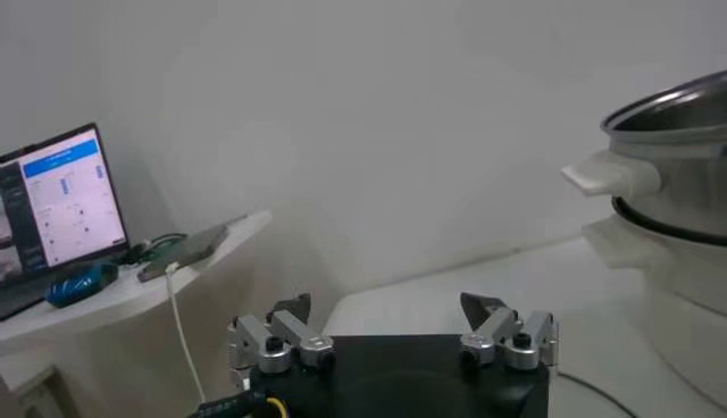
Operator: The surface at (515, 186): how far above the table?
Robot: 11.7 centimetres
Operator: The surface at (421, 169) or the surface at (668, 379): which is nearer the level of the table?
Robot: the surface at (668, 379)
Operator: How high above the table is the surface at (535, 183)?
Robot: 11.3 centimetres
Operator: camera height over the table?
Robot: 28.1 centimetres
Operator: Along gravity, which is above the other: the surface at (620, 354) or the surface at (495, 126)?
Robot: the surface at (495, 126)
